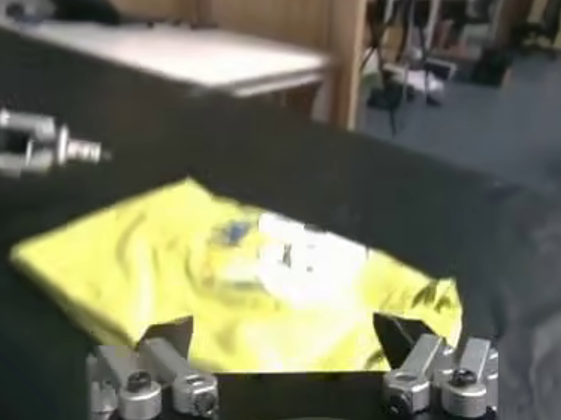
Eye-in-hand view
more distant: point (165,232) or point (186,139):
point (186,139)
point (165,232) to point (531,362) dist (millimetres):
281
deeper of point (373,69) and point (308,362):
point (373,69)
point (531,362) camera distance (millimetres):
339
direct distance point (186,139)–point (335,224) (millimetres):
289
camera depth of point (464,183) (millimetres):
605
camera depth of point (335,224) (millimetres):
494
